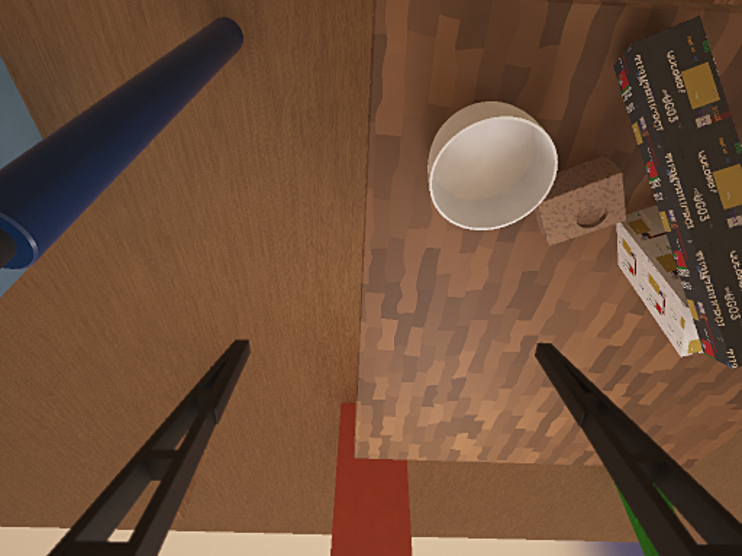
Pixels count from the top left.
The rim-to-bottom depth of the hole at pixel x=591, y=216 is 0.2 inches.
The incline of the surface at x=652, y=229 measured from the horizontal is 90°.
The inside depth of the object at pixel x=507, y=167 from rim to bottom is 1.7 inches.
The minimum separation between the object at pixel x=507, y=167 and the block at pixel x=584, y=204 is 0.3 inches.
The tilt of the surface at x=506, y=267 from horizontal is 0°.
